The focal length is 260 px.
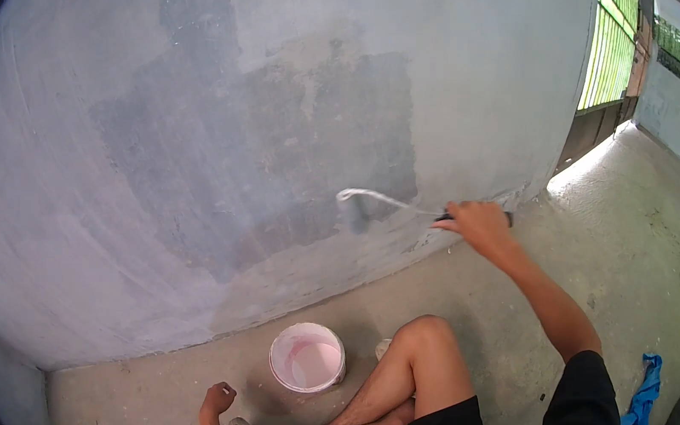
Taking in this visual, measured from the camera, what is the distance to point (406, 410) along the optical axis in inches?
18.07

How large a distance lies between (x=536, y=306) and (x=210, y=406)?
66.2cm

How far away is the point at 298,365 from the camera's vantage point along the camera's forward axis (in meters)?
0.626

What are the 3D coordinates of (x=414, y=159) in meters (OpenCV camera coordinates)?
(0.147, -0.105, 0.502)

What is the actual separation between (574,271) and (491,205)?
0.754 m

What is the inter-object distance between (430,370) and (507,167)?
59.2 centimetres

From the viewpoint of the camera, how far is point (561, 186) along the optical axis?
38.67 inches

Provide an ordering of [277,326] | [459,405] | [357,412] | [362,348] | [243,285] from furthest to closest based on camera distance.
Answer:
[277,326] → [362,348] → [243,285] → [357,412] → [459,405]

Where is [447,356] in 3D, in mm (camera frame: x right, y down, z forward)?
(214, 290, 438)

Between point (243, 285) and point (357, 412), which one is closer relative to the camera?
point (357, 412)

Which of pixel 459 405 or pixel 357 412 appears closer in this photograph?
pixel 459 405

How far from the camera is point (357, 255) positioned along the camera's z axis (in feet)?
2.179

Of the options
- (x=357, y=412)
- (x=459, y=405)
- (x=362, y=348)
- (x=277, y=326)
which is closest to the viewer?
(x=459, y=405)

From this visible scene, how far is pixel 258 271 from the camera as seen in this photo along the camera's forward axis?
559mm

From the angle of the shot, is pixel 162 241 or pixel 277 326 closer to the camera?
pixel 162 241

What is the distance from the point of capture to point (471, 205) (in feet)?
1.287

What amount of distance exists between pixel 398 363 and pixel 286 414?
1.156 ft

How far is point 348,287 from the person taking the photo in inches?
29.74

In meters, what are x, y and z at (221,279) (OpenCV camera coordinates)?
(-0.264, 0.149, 0.532)

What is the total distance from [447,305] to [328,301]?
36.7cm

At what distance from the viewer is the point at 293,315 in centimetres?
75.3

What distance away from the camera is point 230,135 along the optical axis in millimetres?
336

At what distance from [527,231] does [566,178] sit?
606 millimetres
